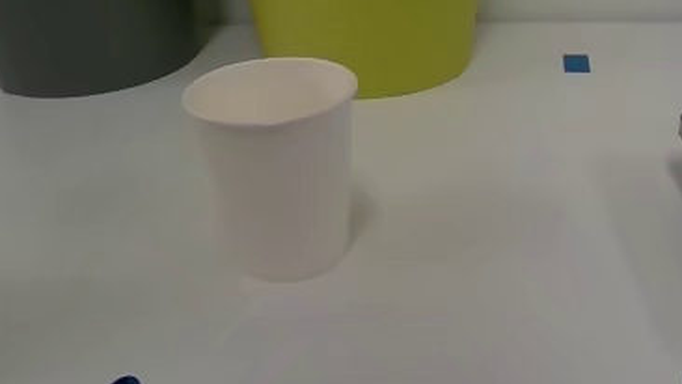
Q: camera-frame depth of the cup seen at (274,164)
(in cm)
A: About 28.6 centimetres.
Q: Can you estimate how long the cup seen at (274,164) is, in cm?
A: around 10.0 centimetres
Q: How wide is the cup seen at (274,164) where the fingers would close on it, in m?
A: Somewhere near 0.059 metres.
